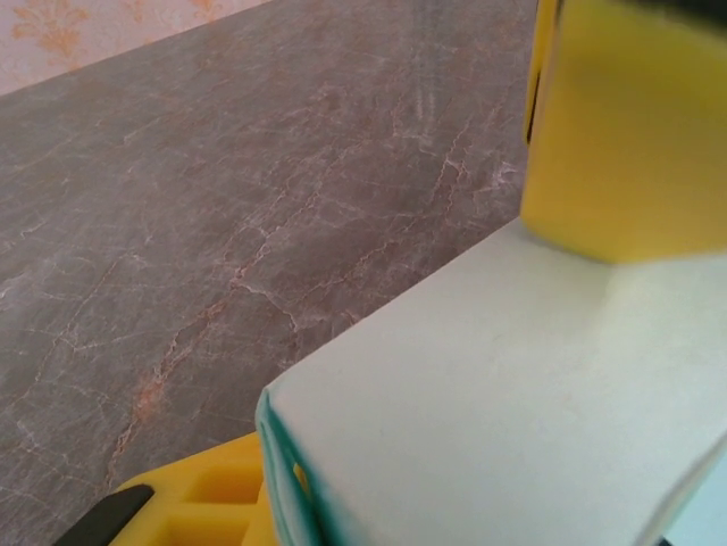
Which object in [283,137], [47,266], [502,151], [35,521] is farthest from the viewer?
[283,137]

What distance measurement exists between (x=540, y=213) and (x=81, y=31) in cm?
46.7

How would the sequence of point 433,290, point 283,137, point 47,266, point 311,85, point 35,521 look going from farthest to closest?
point 311,85 > point 283,137 > point 47,266 > point 35,521 > point 433,290

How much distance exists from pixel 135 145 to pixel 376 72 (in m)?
0.187

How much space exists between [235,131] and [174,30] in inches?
8.83

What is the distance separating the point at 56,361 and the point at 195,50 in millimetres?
330

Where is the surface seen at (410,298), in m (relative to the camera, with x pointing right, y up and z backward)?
(0.007, -0.003, -0.064)

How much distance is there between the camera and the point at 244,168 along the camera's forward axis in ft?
0.883

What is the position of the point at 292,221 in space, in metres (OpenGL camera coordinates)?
(-0.034, 0.027, -0.233)

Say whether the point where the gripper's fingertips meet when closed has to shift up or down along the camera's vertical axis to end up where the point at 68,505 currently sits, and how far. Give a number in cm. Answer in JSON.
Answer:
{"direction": "down", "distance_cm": 4.0}

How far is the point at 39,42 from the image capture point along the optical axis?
370mm

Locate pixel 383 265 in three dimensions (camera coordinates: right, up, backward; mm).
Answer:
(12, 4, -208)

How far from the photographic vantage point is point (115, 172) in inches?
10.79

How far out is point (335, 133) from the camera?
0.291 meters

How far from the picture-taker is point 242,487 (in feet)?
0.238

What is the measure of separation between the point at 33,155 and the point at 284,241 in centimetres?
20.4

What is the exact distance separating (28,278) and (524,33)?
41.3 centimetres

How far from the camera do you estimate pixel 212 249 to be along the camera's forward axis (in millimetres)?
222

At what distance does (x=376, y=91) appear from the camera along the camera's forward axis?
0.329m

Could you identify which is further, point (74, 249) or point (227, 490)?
point (74, 249)

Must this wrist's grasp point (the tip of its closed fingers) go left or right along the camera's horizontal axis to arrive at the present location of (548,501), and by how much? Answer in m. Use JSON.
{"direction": "right", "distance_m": 0.017}

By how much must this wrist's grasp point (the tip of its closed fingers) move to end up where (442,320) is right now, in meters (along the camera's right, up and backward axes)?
(0.010, 0.028, 0.033)

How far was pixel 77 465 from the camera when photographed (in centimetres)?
15.1

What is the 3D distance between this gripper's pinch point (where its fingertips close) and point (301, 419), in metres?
0.045

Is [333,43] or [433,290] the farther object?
[333,43]

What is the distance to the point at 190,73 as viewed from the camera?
1.216 ft
